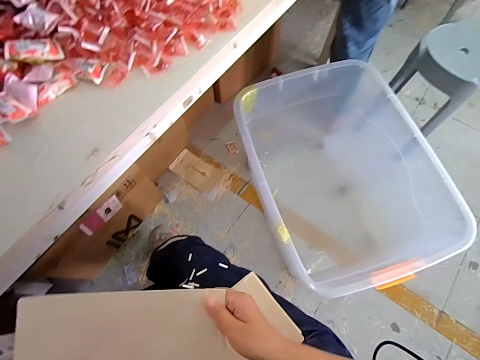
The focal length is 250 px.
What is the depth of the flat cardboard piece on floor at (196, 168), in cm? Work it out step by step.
Edges: (175, 158), (217, 185)
Real span ≈ 22.9 cm
Apparent span = √((217 − 175)² + (185 − 158)²) = 50 px
Distance = focal length × real span ÷ apparent span = 250 × 22.9 ÷ 50 = 114.5 cm
